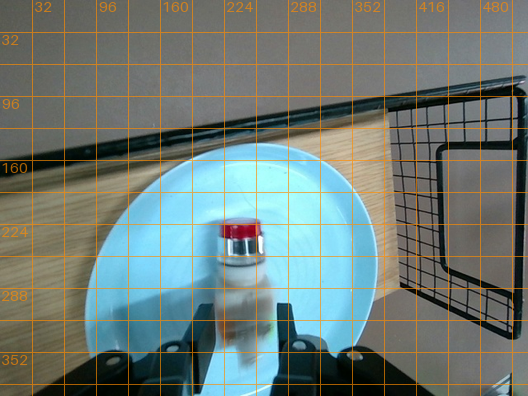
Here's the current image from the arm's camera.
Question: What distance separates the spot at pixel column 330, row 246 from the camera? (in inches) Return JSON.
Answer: {"estimate_in": 9.1}

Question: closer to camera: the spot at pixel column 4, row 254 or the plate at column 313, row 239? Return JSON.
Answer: {"estimate": "spot at pixel column 4, row 254"}

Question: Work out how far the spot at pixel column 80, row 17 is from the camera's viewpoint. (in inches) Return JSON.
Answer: {"estimate_in": 8.6}

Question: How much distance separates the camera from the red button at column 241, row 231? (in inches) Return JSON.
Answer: {"estimate_in": 6.7}

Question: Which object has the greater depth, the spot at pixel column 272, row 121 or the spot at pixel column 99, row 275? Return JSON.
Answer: {"estimate": "spot at pixel column 272, row 121"}

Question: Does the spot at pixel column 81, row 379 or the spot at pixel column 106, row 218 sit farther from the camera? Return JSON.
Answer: {"estimate": "spot at pixel column 106, row 218"}

